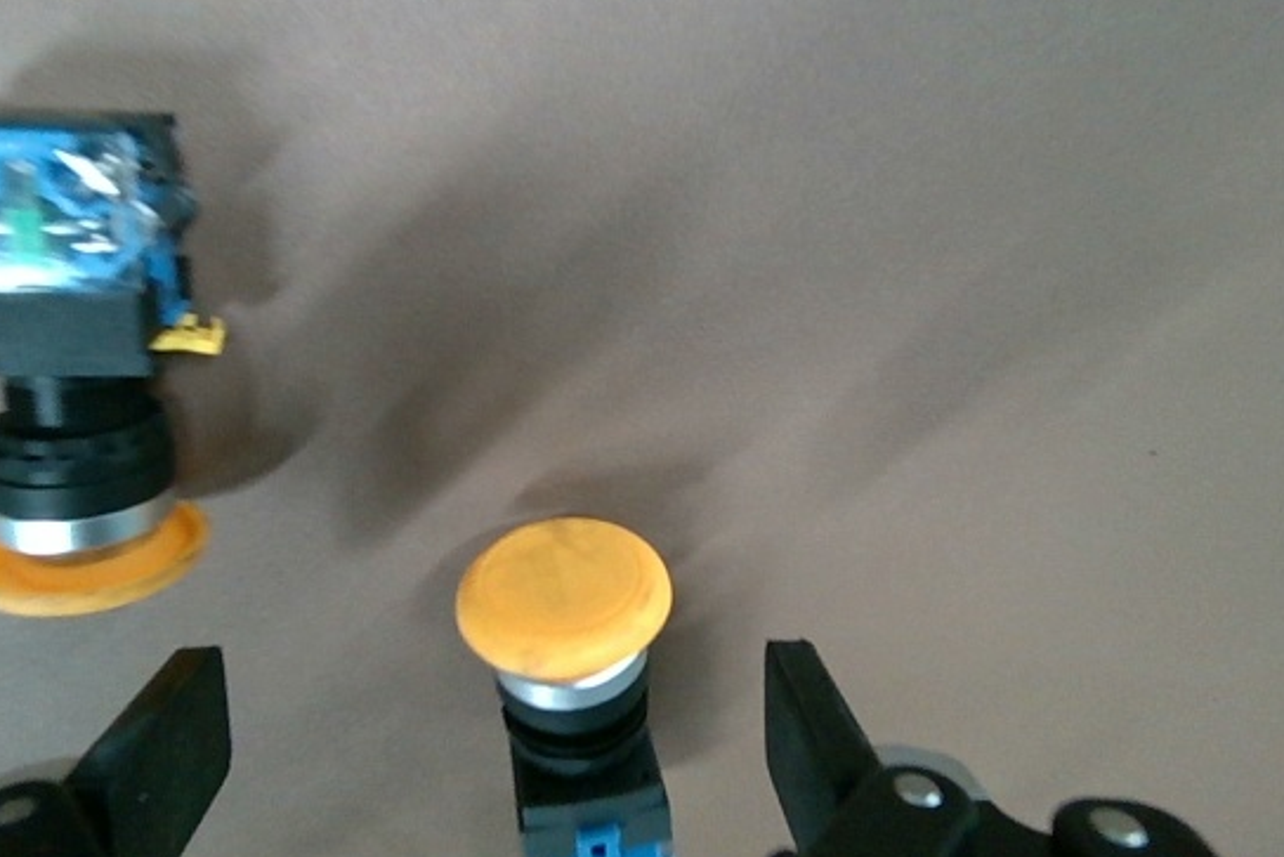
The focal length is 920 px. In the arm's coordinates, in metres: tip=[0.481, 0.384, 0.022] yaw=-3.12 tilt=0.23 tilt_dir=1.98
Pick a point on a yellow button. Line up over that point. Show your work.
Yellow button: at (565, 619)
Spot straight below the gripper: (497, 659)
Offset right in the picture: about 0.011 m
Offset up in the picture: about 0.011 m
Picture right, in the arm's axes = (cos(yaw), sin(yaw)) = (cos(-3.12), sin(-3.12)) = (-1.000, -0.022)
Picture up, in the arm's axes = (-sin(yaw), cos(yaw)) = (0.022, -1.000)
Move = offset right * picture right + offset up * picture up = 0.011 * (-1.000, -0.022) + 0.011 * (0.022, -1.000) = (-0.011, -0.011) m
New position = tip + move = (0.481, 0.384) + (-0.011, -0.011) = (0.470, 0.373) m
Distance to move = sqrt((-0.011)^2 + (-0.011)^2) = 0.016 m
Lined up to begin with (within 0.02 m)? 0.016 < 0.02, so yes
